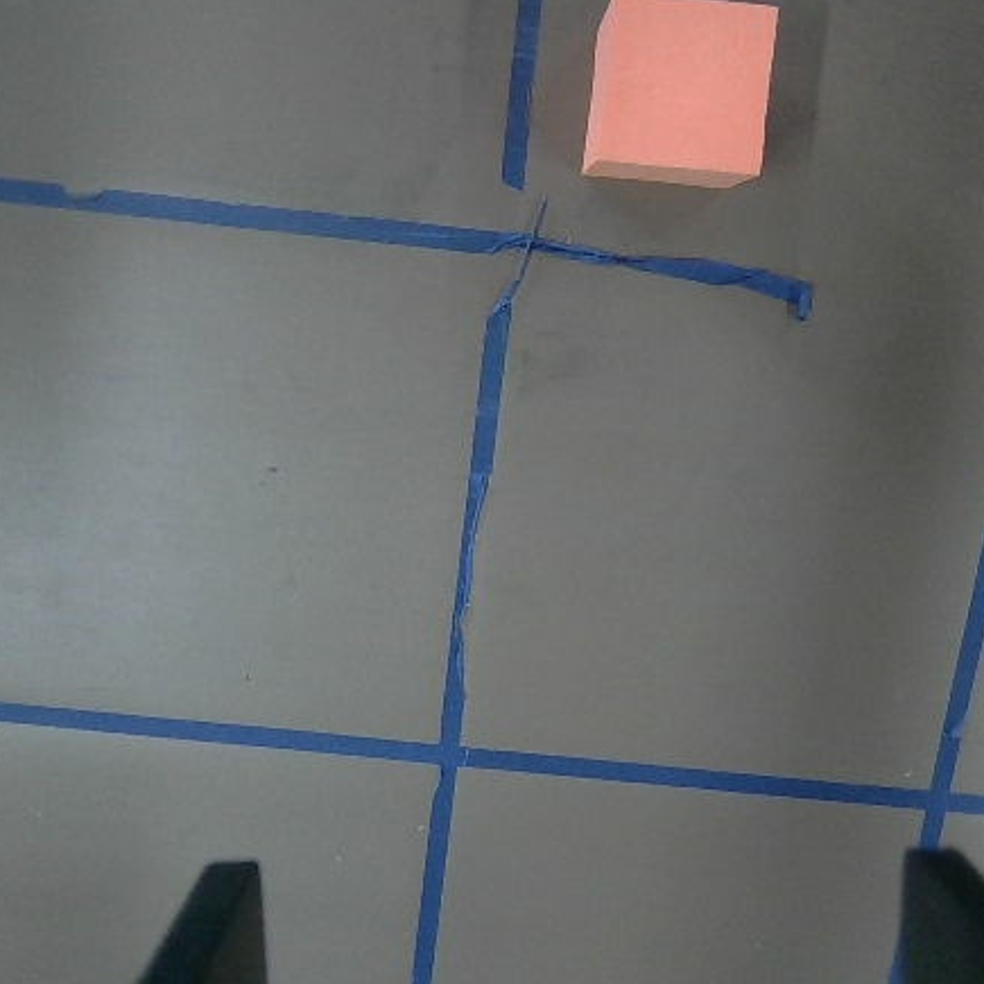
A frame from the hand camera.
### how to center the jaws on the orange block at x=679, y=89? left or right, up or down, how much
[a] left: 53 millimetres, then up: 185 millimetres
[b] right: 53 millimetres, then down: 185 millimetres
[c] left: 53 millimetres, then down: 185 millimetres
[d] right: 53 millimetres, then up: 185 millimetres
[d]

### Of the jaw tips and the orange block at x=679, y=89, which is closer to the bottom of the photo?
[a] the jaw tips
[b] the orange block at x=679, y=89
[a]

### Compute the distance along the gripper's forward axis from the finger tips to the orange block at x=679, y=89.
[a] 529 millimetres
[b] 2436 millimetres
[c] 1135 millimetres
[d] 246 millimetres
[d]

